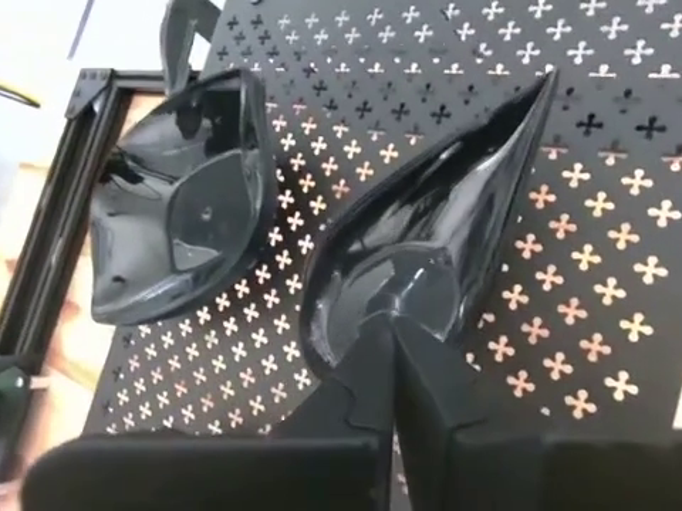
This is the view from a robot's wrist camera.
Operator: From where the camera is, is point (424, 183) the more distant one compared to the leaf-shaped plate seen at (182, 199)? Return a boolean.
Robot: False
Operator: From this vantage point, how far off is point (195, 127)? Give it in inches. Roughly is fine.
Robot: 7
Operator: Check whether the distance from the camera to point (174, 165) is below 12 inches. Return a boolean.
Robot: True
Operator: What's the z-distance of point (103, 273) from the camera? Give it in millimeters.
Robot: 187
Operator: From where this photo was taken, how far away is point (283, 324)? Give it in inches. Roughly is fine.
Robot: 7
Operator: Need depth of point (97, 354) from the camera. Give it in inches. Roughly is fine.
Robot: 17
